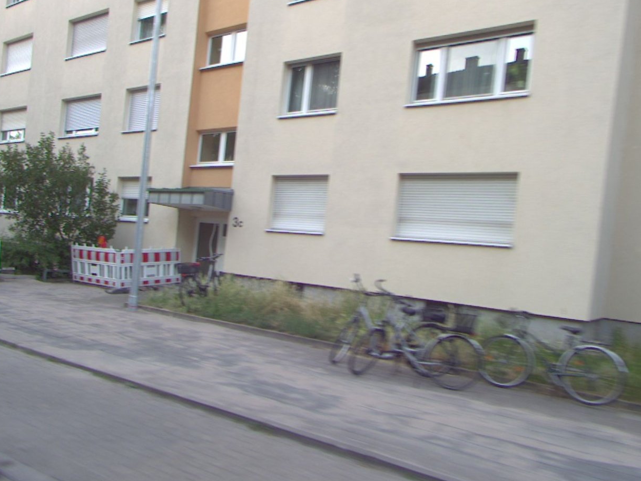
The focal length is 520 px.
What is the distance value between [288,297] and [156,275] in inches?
205

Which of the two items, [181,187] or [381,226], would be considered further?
[181,187]

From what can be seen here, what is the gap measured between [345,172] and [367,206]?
98 centimetres

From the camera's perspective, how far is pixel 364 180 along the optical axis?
11899 millimetres

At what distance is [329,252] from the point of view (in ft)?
40.0

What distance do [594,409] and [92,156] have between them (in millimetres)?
16600

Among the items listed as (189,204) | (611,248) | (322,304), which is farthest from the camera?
(189,204)

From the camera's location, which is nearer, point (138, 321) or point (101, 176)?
point (138, 321)

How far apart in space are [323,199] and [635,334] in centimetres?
725

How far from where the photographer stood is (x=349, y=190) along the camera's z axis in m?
12.0

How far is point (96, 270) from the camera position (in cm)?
1406

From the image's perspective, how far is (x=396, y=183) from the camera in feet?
37.6

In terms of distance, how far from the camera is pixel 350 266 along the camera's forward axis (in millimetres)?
11879

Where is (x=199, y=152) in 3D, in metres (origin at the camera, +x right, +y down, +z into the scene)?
(-3.63, -2.51, 15.63)

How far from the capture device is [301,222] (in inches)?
509

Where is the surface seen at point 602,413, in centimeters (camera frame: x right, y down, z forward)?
(338, 200, 623)

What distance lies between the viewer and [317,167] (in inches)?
496

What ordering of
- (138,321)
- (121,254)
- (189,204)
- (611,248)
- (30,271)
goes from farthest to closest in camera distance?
(121,254) → (30,271) → (189,204) → (611,248) → (138,321)

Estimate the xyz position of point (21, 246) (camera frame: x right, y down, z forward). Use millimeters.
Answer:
(-8453, 153, 14395)

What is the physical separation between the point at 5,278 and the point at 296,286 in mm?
8060

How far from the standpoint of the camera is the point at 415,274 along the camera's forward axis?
1103 cm

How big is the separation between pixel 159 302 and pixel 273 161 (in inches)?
178
